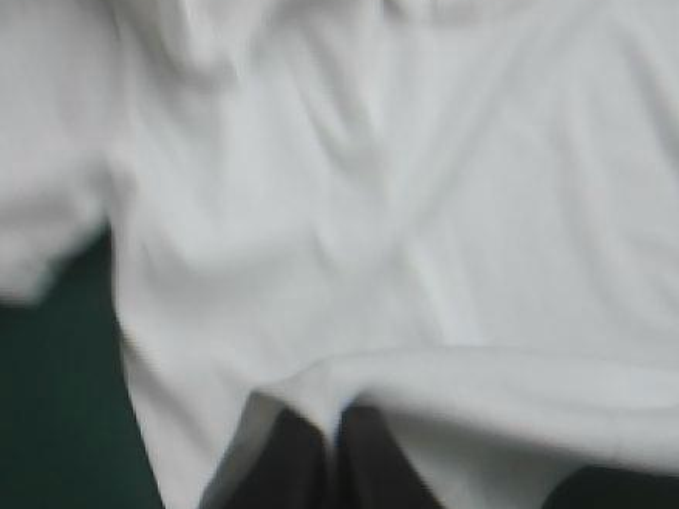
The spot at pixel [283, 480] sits 9.1cm from the camera.
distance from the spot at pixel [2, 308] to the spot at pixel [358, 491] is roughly 28.7cm
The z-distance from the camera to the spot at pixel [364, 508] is 8.6cm.
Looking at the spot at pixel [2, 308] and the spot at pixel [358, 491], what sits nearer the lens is the spot at pixel [358, 491].
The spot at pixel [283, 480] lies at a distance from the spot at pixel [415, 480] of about 1.6cm.
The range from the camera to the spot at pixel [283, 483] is 9.1cm.
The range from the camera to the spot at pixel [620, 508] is 31.2cm.
